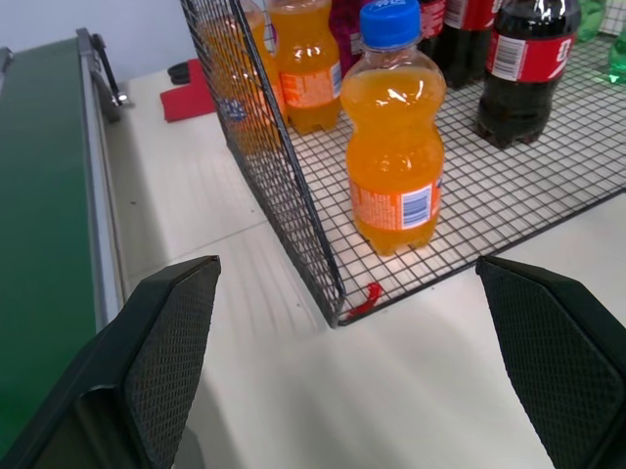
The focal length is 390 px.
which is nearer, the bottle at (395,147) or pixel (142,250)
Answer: The bottle at (395,147), by the look of it.
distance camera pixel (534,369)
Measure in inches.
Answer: That's 3.1 inches.
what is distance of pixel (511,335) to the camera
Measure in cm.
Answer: It's about 8.7 centimeters away.
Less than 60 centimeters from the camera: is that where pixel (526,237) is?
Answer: yes
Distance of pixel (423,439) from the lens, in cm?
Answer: It's about 19.9 centimeters away.
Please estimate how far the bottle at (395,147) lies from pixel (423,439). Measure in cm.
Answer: Roughly 16.0 centimeters.
